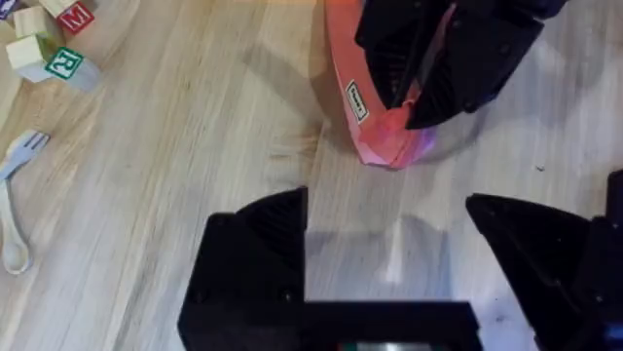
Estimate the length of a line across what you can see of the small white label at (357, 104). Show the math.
Actual size ≈ 3.6 cm
Endpoints: (348, 85), (364, 119)
Size in the image = √((364 − 348)² + (119 − 85)²) = 38 px
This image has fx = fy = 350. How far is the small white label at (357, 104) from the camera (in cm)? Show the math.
Depth = focal length × actual size ÷ size in the image = 350 × 3.6 ÷ 38 = 33.2 cm
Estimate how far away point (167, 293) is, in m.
0.329
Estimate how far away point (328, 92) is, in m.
0.370
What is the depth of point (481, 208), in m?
0.183
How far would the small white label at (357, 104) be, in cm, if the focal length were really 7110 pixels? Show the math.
Depth = focal length × actual size ÷ size in the image = 7110 × 3.6 ÷ 38 = 673.6 cm
